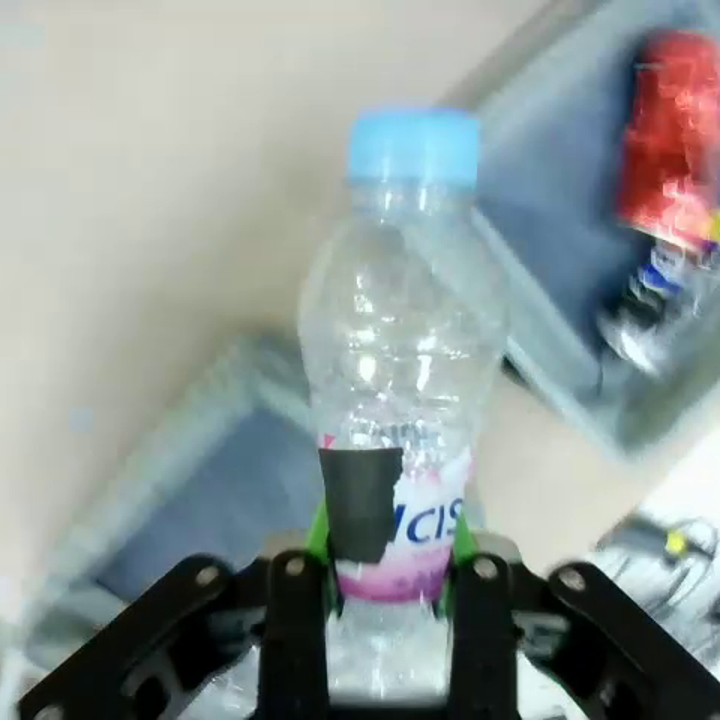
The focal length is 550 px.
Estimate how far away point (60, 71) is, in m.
0.237
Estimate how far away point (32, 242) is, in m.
0.272
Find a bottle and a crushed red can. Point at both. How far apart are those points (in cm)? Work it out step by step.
Bottle: pixel (402, 323), depth ≈ 10.6 cm
Crushed red can: pixel (678, 135), depth ≈ 24.1 cm
Offset in the image plane ≈ 19.9 cm
Depth offset = 24.1 − 10.6 = 13.5 cm
Distance = √(offset in the image plane² + depth offset²) = √(19.9² + 13.5²) = 24.0 cm
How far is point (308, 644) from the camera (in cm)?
8.8
